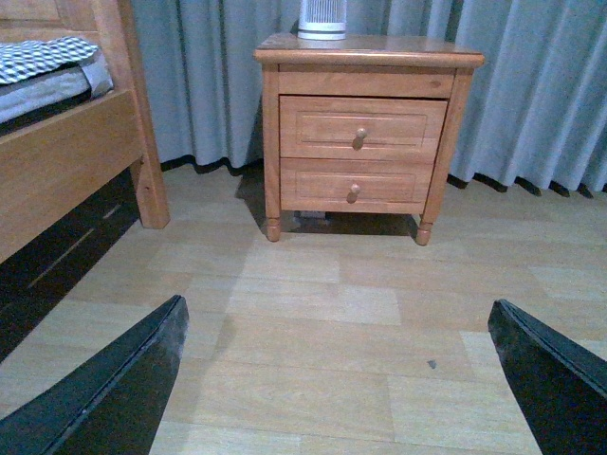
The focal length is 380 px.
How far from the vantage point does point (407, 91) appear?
2.649ft

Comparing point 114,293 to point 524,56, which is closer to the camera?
point 114,293

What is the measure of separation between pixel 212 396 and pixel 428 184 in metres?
0.667

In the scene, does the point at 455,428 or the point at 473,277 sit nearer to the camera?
the point at 455,428

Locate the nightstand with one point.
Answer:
(367, 48)

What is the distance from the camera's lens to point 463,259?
0.988 meters

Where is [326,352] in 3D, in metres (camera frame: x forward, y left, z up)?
(0.717, -0.045, -0.226)

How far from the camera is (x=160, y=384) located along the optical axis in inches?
3.40

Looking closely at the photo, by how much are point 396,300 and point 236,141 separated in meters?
0.691

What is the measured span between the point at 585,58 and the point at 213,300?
117.4 cm

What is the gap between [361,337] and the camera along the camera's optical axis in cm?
74.9

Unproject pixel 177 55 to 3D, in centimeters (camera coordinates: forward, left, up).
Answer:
(110.3, 36.8, 52.1)

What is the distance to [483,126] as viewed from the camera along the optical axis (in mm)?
1149

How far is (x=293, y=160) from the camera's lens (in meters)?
0.902

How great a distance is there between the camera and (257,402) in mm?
626

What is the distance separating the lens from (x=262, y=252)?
3.289ft

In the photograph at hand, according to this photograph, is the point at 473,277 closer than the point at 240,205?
Yes

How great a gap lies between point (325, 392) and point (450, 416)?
20.5cm
